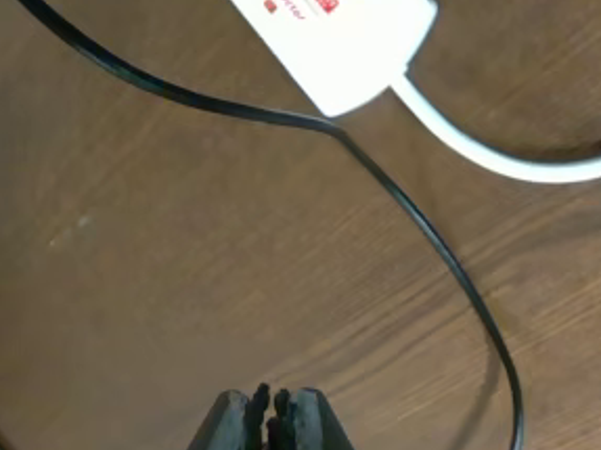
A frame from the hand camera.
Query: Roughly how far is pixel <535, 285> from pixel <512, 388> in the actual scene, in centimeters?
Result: 5.2 centimetres
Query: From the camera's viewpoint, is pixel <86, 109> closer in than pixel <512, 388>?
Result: No
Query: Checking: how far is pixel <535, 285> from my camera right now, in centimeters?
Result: 31.5 centimetres
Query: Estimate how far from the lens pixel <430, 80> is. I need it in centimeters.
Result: 30.9 centimetres
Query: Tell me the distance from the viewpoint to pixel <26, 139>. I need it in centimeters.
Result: 41.3 centimetres
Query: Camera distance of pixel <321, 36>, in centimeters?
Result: 29.5 centimetres
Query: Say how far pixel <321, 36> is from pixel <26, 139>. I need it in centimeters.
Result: 21.8 centimetres
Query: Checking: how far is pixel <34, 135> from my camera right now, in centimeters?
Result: 40.9 centimetres
